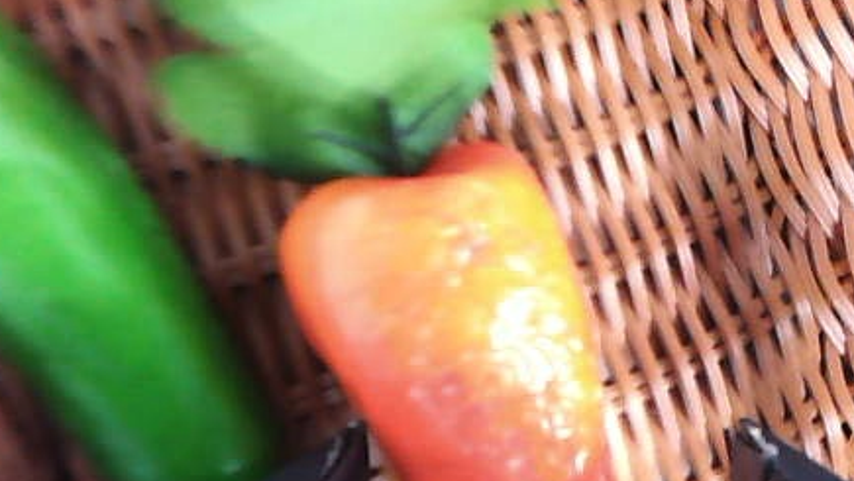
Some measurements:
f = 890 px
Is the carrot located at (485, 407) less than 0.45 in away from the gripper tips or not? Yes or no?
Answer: No
